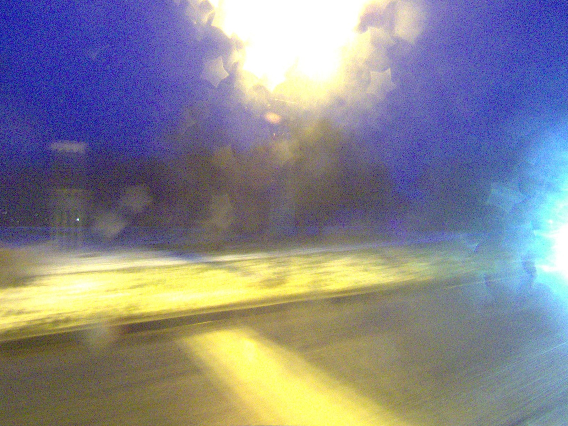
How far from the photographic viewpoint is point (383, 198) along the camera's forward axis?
29605mm

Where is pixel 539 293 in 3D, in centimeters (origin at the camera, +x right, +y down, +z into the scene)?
(534, 163, 754)

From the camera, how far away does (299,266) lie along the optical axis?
10379 millimetres

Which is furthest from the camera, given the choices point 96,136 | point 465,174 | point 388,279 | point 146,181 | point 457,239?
point 146,181

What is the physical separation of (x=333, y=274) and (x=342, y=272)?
3.38 feet

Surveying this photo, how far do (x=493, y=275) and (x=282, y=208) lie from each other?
20.3 feet

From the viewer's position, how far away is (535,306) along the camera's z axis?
6340 mm

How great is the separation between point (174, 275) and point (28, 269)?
292cm

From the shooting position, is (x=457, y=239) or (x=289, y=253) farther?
(x=457, y=239)

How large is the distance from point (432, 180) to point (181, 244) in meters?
36.1

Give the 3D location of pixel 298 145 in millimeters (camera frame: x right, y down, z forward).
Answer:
(823, -3783, 20450)

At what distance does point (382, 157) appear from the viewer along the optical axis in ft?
97.2

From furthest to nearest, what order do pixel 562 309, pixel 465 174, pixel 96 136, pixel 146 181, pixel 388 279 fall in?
pixel 146 181
pixel 465 174
pixel 96 136
pixel 388 279
pixel 562 309

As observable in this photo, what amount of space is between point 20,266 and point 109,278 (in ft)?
5.51

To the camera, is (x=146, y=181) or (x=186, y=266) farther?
(x=146, y=181)

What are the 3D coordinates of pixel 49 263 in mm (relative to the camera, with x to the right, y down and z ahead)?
(-6899, 1410, 9955)

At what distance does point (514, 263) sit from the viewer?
12269mm

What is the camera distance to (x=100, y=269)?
8.70 metres

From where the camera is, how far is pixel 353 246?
59.5 ft

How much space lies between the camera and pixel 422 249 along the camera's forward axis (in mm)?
17071

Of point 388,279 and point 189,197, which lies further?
point 189,197

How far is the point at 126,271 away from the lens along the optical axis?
8.66 metres

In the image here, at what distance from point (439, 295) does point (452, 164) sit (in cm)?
3747
